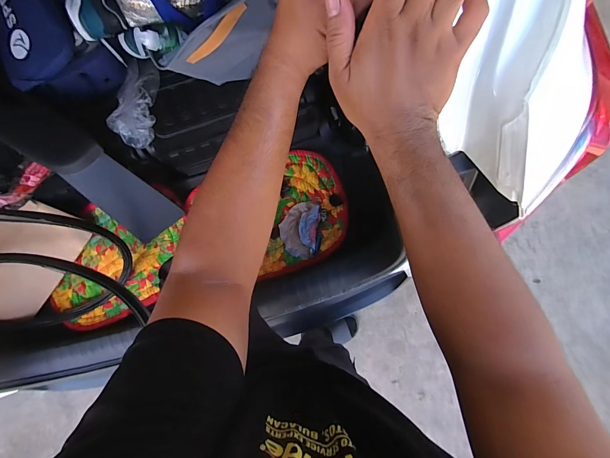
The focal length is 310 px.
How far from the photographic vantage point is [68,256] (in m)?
0.968

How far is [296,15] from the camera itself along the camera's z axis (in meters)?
0.262

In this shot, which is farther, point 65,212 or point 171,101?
point 65,212

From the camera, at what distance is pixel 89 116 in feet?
2.690

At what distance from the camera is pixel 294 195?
3.078ft

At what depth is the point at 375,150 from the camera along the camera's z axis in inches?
11.46

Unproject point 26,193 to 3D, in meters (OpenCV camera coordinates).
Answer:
(-0.713, -0.089, 0.793)

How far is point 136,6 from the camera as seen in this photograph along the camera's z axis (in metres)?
0.618

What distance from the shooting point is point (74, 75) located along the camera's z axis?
0.780 meters

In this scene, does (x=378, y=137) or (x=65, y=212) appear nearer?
(x=378, y=137)

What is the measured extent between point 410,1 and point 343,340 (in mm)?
1405

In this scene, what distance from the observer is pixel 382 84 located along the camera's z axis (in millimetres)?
258

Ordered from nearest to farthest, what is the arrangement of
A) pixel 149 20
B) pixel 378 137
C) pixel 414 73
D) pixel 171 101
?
pixel 414 73 → pixel 378 137 → pixel 149 20 → pixel 171 101

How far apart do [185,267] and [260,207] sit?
0.095 m

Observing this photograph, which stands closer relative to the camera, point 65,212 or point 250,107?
point 250,107

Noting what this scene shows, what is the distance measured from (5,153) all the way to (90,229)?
297 mm

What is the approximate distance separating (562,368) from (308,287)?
0.617m

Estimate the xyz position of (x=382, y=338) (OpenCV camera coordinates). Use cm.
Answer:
(37.7, 53.3, 150.6)

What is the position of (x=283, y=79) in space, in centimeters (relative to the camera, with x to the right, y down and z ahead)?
(-1.9, -13.7, 28.5)

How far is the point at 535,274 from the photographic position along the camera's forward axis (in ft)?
5.040

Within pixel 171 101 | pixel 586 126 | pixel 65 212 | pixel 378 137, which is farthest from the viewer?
pixel 65 212

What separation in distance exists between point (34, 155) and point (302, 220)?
67.9 centimetres

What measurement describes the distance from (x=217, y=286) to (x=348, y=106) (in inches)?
8.43
